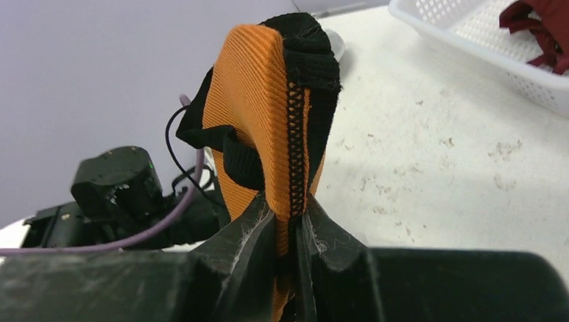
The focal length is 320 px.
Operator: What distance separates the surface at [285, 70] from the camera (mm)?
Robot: Looks like 96 mm.
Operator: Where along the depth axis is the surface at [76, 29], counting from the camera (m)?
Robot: Its depth is about 0.599 m.
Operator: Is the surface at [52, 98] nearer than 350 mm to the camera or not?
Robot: no
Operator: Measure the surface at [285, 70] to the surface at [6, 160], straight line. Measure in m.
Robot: Just about 0.679 m.
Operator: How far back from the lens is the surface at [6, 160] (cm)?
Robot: I'd say 56.6 cm.
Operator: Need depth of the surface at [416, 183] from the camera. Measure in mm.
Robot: Roughly 429 mm.
